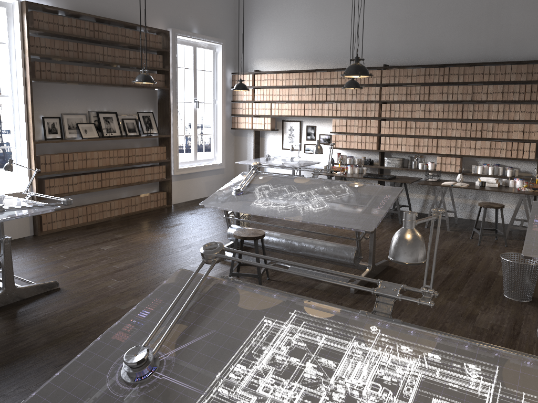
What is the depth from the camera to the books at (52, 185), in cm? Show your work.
Opposite edges: (52, 178), (52, 195)
True span parallel to the image plane ~ 23.6 cm
Span in the image = 195 - 178 = 17 px
Focal length ~ 470 px
Depth = focal length * true span / span in the image = 470 * 23.6 / 17 = 652.5 cm
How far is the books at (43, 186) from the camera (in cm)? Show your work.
Opposite edges: (45, 178), (45, 194)
True span parallel to the image plane ~ 21.6 cm
Span in the image = 194 - 178 = 16 px
Depth = focal length * true span / span in the image = 470 * 21.6 / 16 = 634.5 cm
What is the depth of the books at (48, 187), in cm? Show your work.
Opposite edges: (48, 178), (50, 195)
True span parallel to the image plane ~ 22.7 cm
Span in the image = sqrt((50 - 48)**2 + (195 - 178)**2) = 17 px
Depth = focal length * true span / span in the image = 470 * 22.7 / 17 = 627.6 cm
